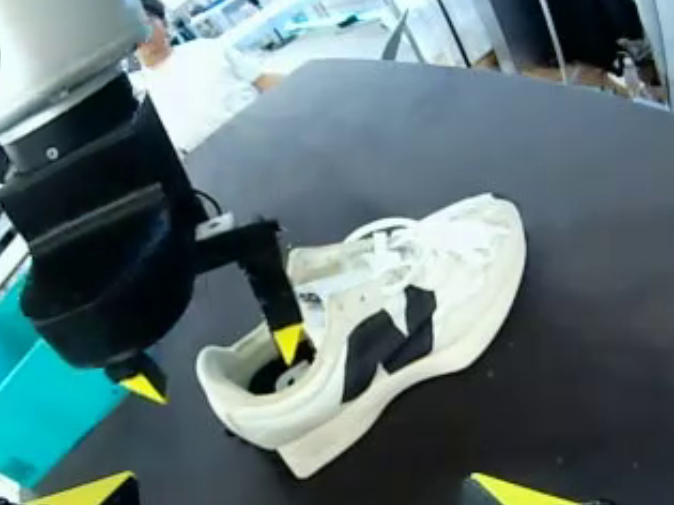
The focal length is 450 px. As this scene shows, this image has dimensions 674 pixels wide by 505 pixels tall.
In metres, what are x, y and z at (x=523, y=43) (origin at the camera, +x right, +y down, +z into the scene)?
(0.919, -1.047, 1.935)

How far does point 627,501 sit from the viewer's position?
20.4 cm

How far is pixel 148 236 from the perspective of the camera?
0.150 m

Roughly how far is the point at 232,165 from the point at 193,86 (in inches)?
29.49

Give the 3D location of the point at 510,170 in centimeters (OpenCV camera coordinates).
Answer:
(18.9, -9.3, 46.6)

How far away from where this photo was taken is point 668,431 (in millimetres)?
219

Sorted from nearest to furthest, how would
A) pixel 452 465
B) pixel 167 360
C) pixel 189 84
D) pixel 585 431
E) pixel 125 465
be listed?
pixel 585 431
pixel 452 465
pixel 125 465
pixel 167 360
pixel 189 84

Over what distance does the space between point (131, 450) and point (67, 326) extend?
0.393 m

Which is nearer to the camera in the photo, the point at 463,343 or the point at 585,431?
the point at 585,431

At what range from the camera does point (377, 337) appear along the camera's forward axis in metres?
0.303

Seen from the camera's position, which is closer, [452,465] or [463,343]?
[452,465]

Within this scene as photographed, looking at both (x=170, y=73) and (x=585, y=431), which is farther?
(x=170, y=73)

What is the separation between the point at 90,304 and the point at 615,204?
0.416 metres

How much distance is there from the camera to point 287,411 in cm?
29.1

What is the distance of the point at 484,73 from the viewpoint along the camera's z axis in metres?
0.646

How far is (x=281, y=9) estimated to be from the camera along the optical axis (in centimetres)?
209.0

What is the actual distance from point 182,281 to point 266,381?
0.201 m

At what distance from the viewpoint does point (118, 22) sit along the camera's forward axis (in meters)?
0.135

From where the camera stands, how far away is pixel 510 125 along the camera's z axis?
0.521m

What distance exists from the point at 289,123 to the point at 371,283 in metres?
0.633

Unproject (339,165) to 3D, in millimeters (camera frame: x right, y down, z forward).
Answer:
(4, -124, 642)

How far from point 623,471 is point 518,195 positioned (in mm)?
286

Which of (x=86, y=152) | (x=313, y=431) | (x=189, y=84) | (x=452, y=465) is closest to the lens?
(x=86, y=152)
